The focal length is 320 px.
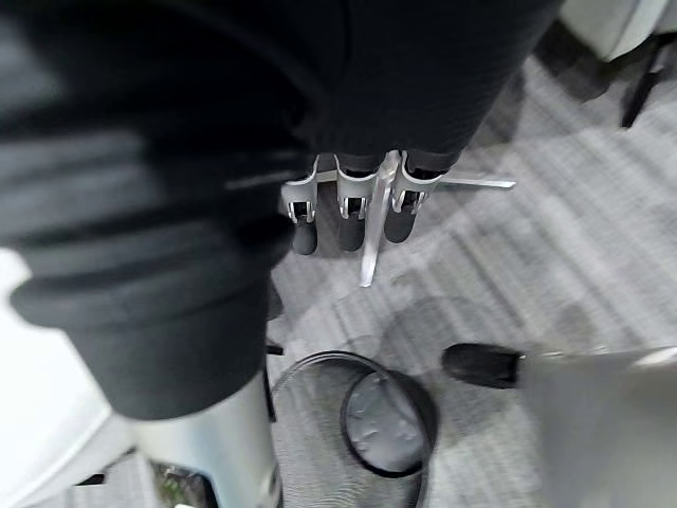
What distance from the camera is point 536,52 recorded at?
63.0cm

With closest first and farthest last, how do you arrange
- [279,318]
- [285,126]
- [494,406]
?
1. [285,126]
2. [494,406]
3. [279,318]

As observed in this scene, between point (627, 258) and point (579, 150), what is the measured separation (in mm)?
206

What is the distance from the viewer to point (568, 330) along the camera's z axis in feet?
1.70

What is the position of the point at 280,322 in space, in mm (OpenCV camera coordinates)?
(-115, 131, 755)

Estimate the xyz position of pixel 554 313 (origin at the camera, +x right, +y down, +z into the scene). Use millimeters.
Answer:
(376, 78, 532)

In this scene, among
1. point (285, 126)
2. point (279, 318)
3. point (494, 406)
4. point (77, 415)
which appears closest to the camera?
point (285, 126)

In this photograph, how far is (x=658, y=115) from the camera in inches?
20.71

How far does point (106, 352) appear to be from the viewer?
0.167 ft

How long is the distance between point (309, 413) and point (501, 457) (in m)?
0.35

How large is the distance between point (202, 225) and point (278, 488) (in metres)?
0.08

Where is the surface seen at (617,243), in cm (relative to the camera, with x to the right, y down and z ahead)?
(47.1, -3.8, 51.7)

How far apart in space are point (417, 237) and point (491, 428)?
363 millimetres

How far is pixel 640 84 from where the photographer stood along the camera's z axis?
480 millimetres

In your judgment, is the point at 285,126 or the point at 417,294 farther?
the point at 417,294

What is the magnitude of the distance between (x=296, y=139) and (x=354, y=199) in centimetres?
9.9

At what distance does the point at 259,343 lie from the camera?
0.07m

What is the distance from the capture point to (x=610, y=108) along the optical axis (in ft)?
1.83

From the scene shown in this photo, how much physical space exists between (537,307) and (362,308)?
0.31m

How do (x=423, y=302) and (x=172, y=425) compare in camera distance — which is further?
(x=423, y=302)

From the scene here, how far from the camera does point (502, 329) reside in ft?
1.82

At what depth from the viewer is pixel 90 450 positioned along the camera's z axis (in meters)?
0.48

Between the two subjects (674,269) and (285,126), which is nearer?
(285,126)
